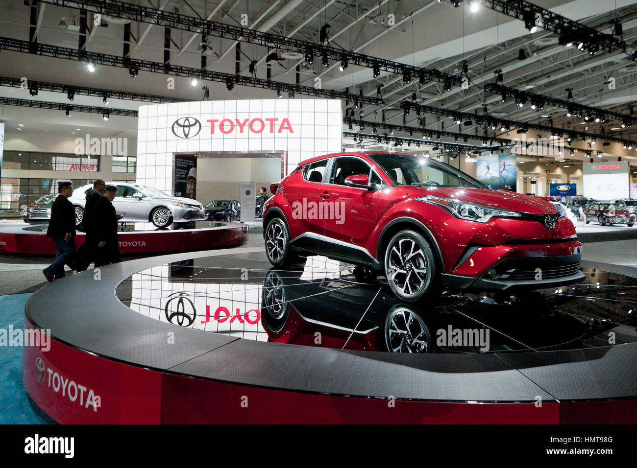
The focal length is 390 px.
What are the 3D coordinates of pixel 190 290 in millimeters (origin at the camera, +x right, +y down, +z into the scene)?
(-1170, 512, 3590)

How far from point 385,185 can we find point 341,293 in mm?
1020

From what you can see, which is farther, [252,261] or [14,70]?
[14,70]

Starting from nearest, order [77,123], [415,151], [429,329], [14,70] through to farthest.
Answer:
[429,329] < [14,70] < [77,123] < [415,151]

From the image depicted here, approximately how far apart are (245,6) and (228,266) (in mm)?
13150

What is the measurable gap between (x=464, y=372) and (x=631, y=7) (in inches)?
658

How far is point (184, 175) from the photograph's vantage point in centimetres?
1485

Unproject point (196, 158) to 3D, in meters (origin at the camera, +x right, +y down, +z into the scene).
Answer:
(-4.71, -2.90, 15.13)

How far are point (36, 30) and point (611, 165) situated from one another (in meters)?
32.0

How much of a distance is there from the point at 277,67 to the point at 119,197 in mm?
11717

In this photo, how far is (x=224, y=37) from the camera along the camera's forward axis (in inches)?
480

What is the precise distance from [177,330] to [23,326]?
8.46ft

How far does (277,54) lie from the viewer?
1380 cm

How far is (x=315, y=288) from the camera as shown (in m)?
3.74

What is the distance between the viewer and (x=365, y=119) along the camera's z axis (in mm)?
25422

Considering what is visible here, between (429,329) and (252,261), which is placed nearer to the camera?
(429,329)

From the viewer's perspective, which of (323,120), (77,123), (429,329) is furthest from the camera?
(77,123)

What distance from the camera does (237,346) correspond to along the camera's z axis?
2062 millimetres

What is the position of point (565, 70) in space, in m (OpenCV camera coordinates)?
(11.04, -7.32, 17.55)

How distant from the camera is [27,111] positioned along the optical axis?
2103 centimetres

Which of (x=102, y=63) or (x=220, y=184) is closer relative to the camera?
(x=102, y=63)

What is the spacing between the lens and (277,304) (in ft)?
10.1

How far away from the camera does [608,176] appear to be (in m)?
26.1
